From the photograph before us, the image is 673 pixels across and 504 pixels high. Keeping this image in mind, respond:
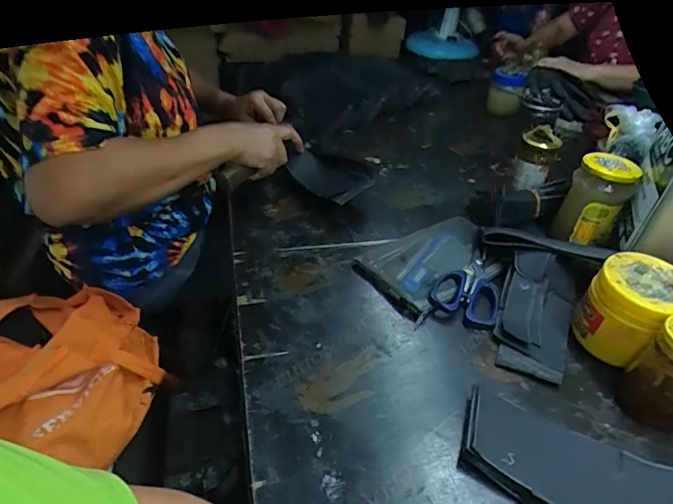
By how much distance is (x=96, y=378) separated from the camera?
61.6cm

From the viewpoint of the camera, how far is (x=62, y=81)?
54.1 cm

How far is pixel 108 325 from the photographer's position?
68.6 cm

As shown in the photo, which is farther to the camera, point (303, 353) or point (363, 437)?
point (303, 353)

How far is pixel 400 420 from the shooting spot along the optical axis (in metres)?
0.436

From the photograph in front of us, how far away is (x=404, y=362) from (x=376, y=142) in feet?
1.579

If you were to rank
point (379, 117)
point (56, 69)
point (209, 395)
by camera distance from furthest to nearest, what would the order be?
point (209, 395) > point (379, 117) > point (56, 69)

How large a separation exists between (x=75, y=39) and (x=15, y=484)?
1.832 feet

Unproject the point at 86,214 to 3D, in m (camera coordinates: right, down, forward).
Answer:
(-0.298, -0.045, 0.543)

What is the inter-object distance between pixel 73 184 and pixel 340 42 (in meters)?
1.137

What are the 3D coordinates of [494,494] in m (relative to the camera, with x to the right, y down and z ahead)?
(0.134, 0.206, 0.386)

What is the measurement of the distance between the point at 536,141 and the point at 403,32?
2.741 ft

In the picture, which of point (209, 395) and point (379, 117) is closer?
point (379, 117)

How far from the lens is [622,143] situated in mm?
632

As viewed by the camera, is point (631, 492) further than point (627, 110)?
No

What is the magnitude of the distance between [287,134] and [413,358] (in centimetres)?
38.6

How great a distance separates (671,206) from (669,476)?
0.937 feet

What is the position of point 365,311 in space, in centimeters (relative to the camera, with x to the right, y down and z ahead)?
(3.5, 7.1, 54.3)

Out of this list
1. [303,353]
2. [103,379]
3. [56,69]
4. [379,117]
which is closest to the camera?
[303,353]

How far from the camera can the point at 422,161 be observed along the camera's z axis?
32.41 inches

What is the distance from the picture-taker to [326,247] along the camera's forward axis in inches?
24.64

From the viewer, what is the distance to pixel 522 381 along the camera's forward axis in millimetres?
477

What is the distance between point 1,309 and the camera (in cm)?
70.6
